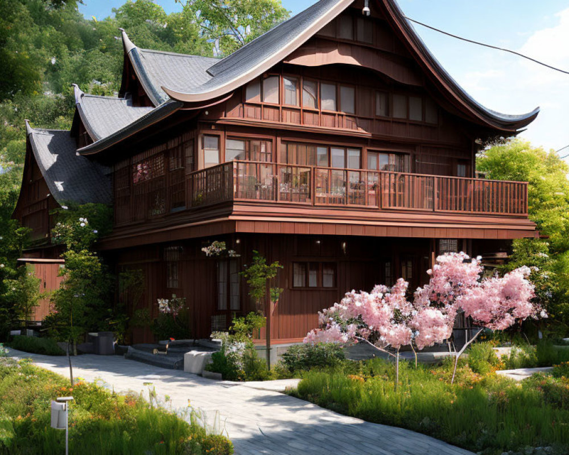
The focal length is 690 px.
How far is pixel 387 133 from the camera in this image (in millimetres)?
21672

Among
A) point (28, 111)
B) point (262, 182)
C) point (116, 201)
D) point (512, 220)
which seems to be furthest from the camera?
point (28, 111)

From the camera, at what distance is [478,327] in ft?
64.3

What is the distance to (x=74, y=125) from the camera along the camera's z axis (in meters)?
30.2

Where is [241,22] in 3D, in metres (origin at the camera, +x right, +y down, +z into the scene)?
(-3.28, -15.66, 52.53)

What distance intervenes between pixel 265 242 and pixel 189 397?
21.2 feet

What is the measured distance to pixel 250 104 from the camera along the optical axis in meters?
19.6

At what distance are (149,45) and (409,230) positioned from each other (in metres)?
46.0

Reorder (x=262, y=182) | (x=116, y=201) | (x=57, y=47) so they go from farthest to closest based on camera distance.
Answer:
(x=57, y=47), (x=116, y=201), (x=262, y=182)

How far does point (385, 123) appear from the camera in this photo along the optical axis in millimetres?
21703

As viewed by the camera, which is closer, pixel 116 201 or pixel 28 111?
pixel 116 201

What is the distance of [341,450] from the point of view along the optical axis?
953cm

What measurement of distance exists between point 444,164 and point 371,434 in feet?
46.4

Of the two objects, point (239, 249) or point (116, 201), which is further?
point (116, 201)

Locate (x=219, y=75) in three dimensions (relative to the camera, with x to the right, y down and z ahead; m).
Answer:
(-2.07, -4.89, 22.11)

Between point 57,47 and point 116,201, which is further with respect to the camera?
point 57,47

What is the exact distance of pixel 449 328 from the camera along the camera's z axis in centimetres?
1270

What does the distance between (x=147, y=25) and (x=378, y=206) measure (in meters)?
54.1

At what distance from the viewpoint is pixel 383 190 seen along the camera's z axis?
18578 millimetres

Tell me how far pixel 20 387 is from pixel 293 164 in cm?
1024

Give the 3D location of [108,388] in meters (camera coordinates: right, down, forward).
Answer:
(-3.12, 2.86, 12.21)

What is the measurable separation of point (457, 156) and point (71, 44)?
5405 centimetres

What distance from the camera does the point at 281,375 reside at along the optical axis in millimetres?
15797
